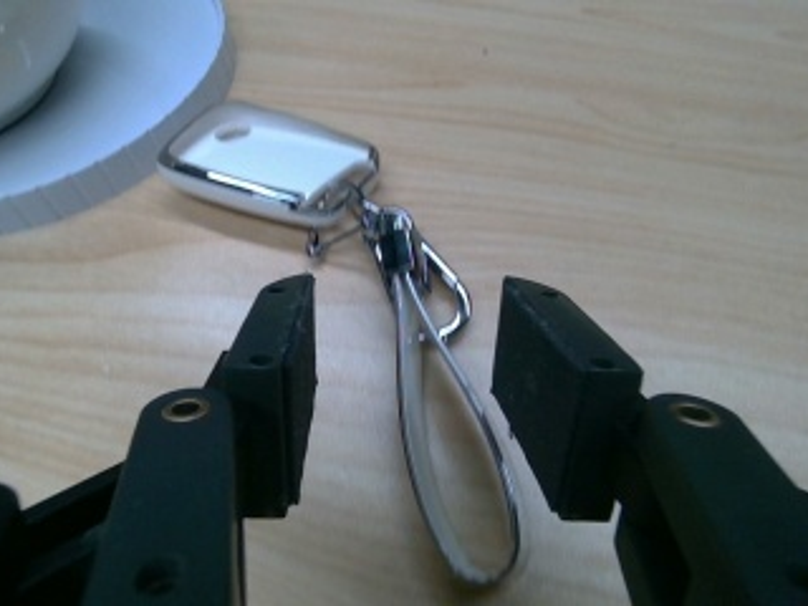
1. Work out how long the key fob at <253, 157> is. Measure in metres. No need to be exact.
Approximately 0.07 m
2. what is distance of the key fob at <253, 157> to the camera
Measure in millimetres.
Approximately 176 mm
